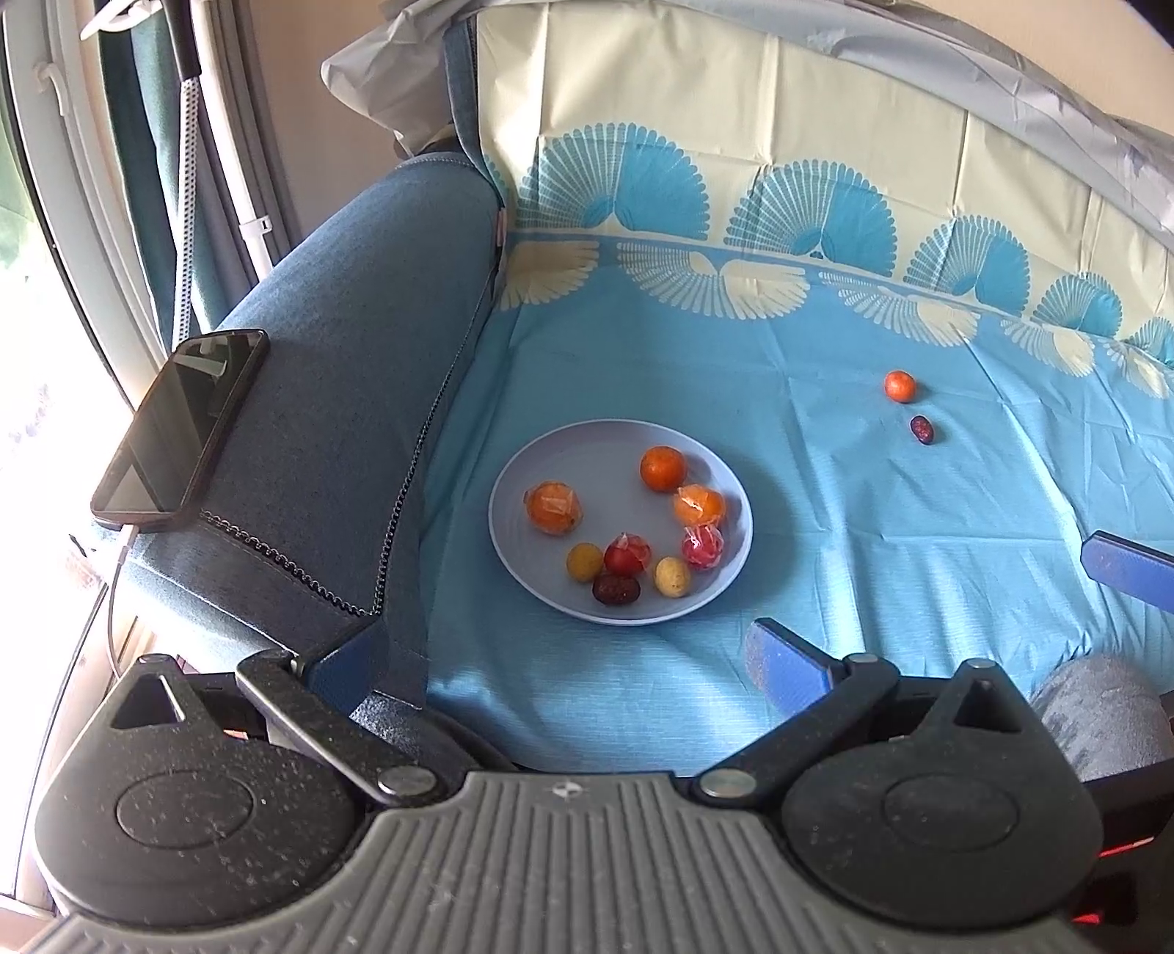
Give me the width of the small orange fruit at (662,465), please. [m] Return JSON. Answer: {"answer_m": 0.037}
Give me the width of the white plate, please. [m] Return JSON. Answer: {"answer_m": 0.194}
